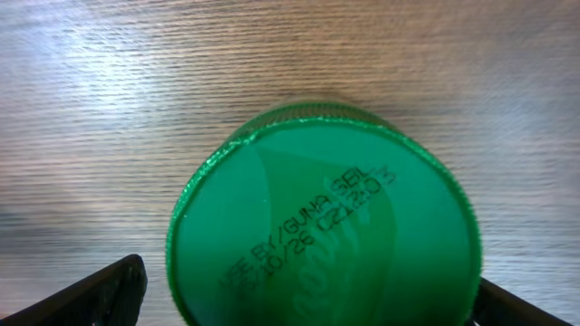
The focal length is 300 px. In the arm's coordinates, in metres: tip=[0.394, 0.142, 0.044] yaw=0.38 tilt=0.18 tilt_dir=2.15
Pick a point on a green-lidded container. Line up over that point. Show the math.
Green-lidded container: at (322, 217)
Where the gripper would land: (291, 204)
Error right in the image ≈ 0.009 m
Error up in the image ≈ 0.030 m (measured parallel to the ground, though from here the point appears below the landing spot)
Image right, in the arm's axes = (cos(yaw), sin(yaw)) = (cos(0.38), sin(0.38)) = (0.929, 0.371)
Image up, in the arm's axes = (-sin(yaw), cos(yaw)) = (-0.371, 0.929)
Move = error right · image right + error up · image up = 0.009 · (0.929, 0.371) + 0.030 · (-0.371, 0.929) = (-0.003, 0.031) m
Target = tip + move = (0.394, 0.142) + (-0.003, 0.031) = (0.391, 0.173) m
Length of the move = √((-0.003)² + 0.031²) = 0.031 m
Lined up before moving (within 0.02 m)? 0.031 ≥ 0.02, so no
